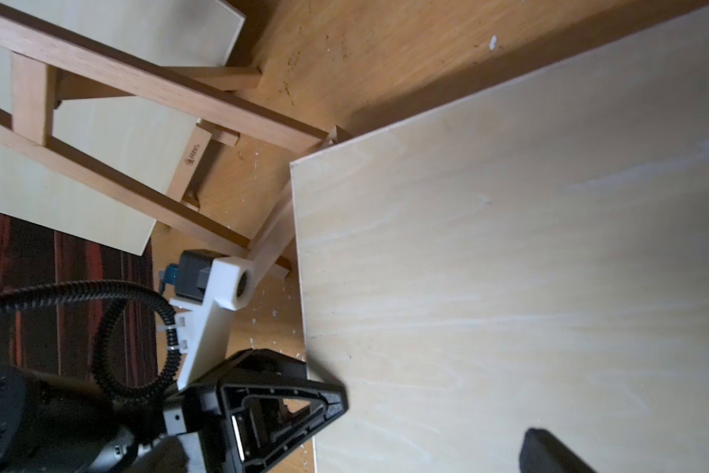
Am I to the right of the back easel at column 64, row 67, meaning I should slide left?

yes

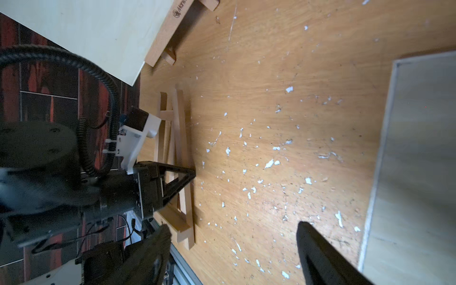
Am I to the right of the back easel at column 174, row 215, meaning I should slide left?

yes

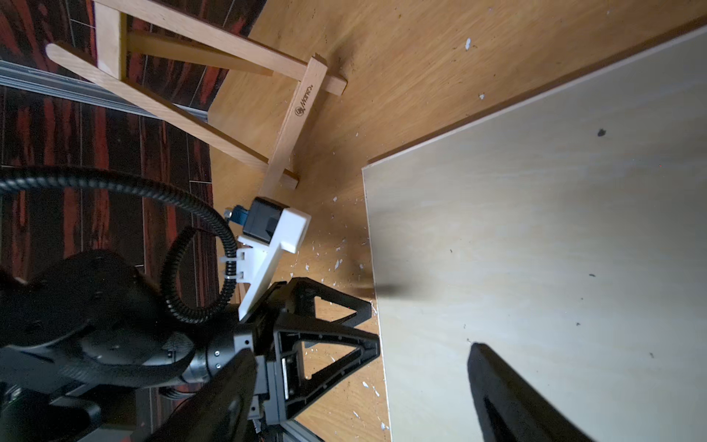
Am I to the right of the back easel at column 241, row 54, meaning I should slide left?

yes

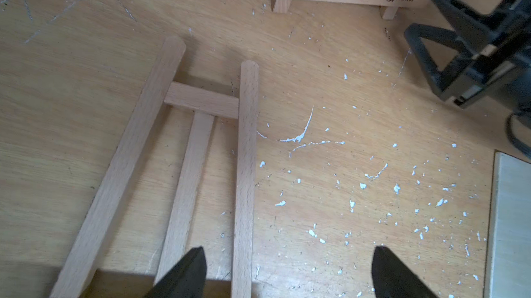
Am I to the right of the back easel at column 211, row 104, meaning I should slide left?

yes

